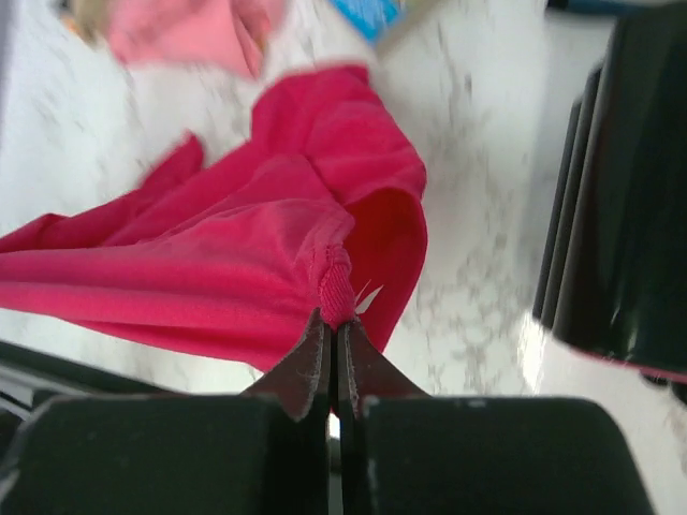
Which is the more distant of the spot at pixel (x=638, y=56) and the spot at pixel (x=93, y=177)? spot at pixel (x=93, y=177)
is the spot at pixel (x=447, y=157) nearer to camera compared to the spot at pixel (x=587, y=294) No.
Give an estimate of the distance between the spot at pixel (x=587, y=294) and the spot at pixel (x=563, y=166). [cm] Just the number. 17.9
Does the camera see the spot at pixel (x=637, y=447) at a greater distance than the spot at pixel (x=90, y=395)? No.
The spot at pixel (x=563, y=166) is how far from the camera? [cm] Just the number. 36.2
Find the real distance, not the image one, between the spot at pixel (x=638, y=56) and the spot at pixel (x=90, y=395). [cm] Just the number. 67.5
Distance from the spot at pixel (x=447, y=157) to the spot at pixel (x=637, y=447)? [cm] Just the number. 31.3
